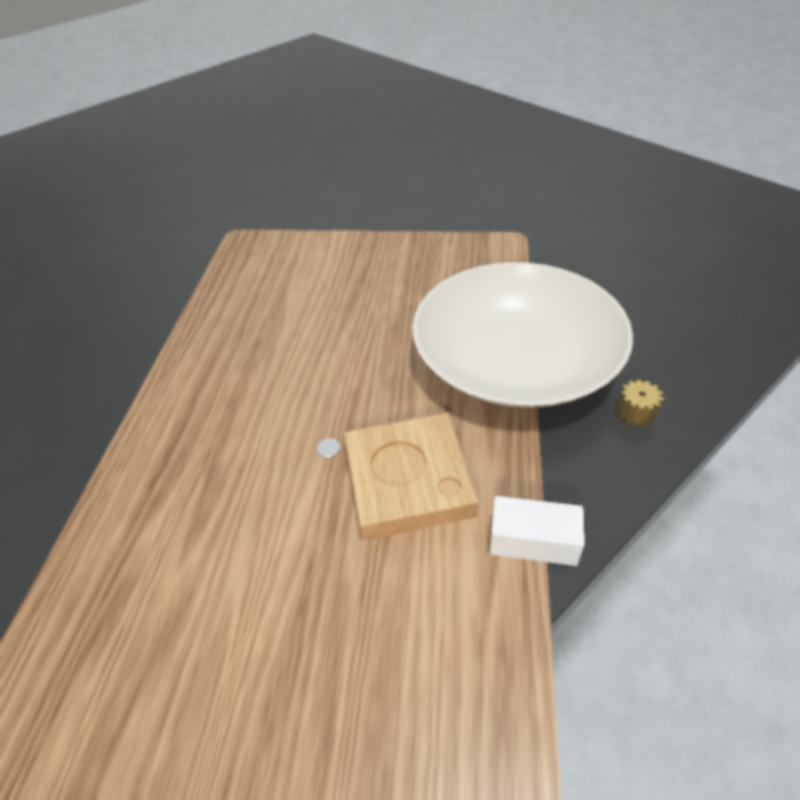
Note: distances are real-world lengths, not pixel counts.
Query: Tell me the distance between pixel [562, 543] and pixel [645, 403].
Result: around 6 in
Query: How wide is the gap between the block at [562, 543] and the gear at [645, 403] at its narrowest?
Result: around 4 in
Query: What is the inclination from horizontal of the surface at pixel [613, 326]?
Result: around 52°
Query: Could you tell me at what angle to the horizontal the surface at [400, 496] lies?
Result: around 0°
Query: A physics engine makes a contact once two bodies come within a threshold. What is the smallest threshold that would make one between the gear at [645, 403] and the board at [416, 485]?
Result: around 5 in
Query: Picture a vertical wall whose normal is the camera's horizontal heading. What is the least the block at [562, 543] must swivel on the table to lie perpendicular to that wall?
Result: around 76°
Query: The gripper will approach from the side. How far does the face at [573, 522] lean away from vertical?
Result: around 90°
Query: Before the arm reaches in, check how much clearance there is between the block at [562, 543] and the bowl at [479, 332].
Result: around 3 in
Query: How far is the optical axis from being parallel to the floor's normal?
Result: around 43°
